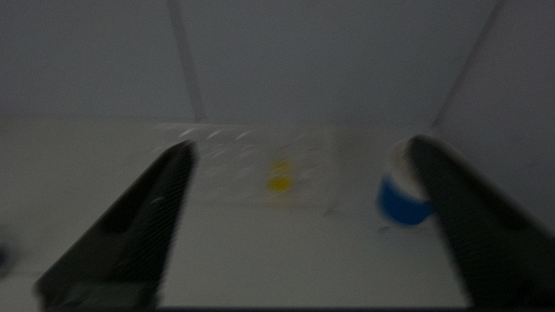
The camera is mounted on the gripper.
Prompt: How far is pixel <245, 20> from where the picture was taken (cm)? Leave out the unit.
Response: 36.5

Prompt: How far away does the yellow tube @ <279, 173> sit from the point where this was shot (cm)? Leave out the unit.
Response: 32.5

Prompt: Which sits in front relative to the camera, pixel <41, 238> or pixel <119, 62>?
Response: pixel <41, 238>

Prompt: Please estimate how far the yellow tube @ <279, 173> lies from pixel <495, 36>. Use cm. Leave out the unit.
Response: 31.6

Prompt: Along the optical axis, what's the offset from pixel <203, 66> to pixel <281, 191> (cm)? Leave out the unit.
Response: -6.7

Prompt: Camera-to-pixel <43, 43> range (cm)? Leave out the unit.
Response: 39.2

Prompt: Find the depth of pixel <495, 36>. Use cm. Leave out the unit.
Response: 34.5

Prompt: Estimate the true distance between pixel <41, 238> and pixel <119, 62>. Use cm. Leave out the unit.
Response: 25.3

